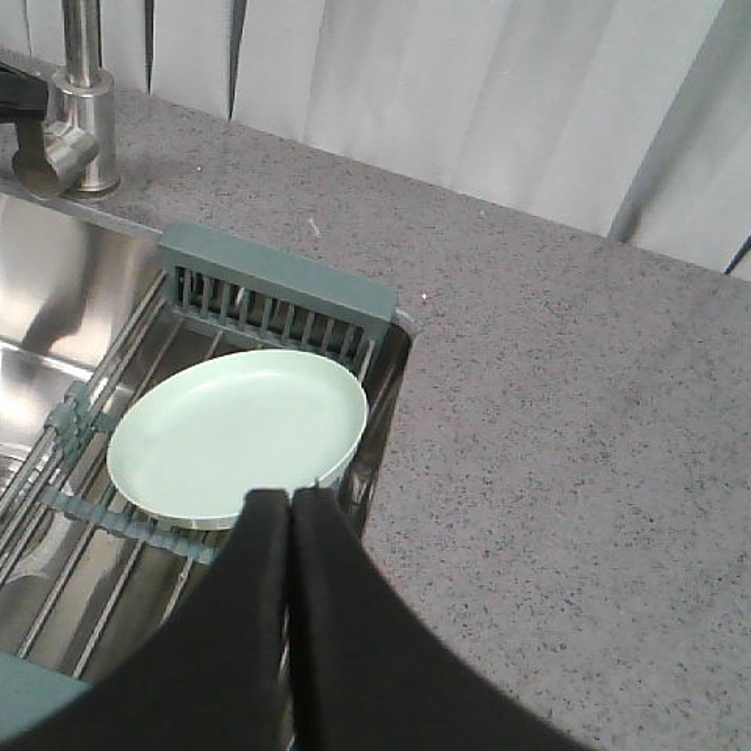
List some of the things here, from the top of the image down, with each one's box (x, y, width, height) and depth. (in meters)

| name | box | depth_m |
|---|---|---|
| metal faucet | [13, 0, 106, 199] | 0.586 |
| light green plate | [106, 350, 262, 179] | 0.553 |

